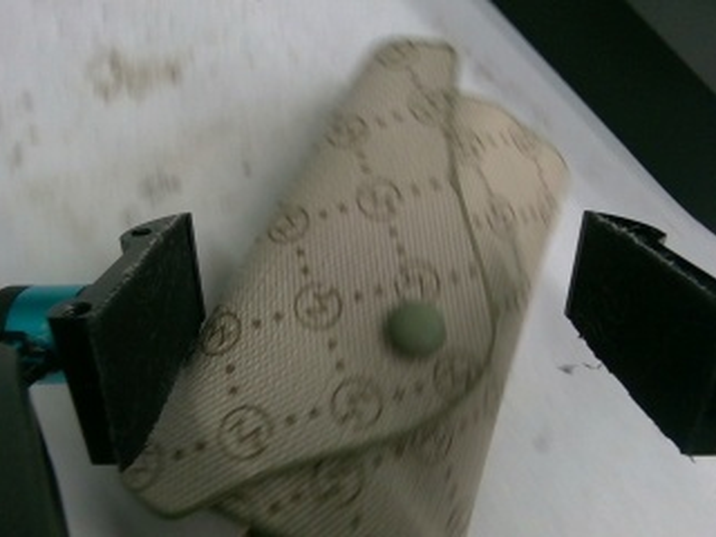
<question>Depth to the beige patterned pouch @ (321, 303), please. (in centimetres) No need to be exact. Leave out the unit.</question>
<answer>8</answer>
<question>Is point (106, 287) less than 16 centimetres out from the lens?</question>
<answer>yes</answer>
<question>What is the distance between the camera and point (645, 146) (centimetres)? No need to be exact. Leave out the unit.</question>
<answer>15</answer>
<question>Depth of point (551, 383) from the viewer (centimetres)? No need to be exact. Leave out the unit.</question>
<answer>13</answer>
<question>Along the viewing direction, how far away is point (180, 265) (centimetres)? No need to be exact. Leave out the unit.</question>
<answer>8</answer>
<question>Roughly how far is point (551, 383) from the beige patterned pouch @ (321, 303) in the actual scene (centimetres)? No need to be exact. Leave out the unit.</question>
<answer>8</answer>
